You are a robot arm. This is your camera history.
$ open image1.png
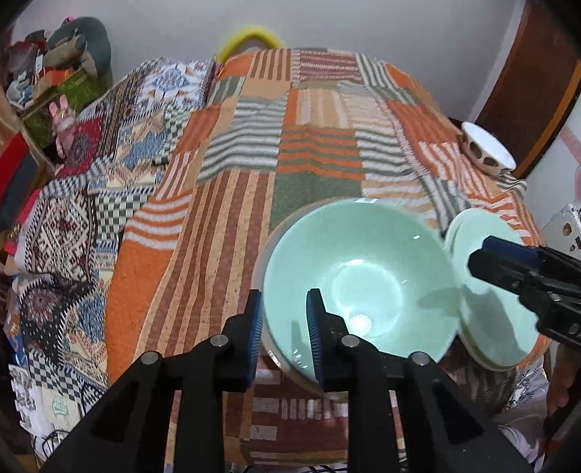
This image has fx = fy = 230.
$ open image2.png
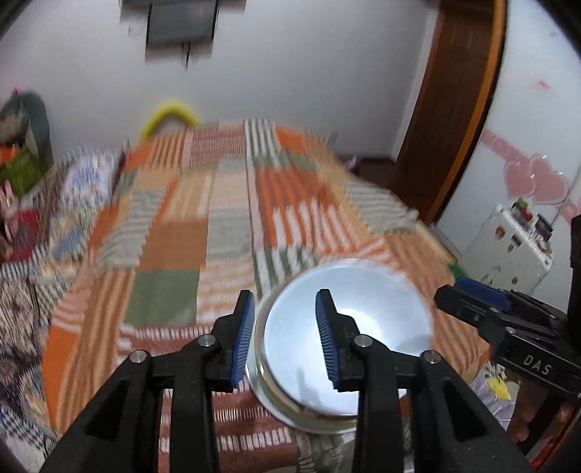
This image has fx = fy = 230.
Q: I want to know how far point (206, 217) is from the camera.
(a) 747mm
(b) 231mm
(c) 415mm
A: (c)
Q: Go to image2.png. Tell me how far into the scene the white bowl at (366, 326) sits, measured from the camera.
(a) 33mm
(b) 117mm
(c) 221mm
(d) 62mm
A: (c)
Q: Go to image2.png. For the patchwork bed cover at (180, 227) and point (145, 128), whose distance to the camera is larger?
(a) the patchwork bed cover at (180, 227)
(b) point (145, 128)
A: (b)
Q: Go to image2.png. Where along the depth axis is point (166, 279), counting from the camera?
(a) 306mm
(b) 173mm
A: (a)
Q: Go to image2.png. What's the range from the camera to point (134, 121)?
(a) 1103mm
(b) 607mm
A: (a)
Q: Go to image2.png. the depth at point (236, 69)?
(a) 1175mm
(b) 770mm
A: (a)
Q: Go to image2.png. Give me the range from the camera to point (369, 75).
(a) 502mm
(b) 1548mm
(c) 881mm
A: (b)
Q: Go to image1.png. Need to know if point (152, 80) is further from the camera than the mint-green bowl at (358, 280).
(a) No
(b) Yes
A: (b)
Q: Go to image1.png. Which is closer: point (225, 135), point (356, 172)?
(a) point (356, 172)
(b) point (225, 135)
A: (a)
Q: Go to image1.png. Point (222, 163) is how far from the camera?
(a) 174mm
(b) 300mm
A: (b)
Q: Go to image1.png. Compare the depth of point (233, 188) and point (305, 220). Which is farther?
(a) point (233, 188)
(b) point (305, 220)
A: (a)
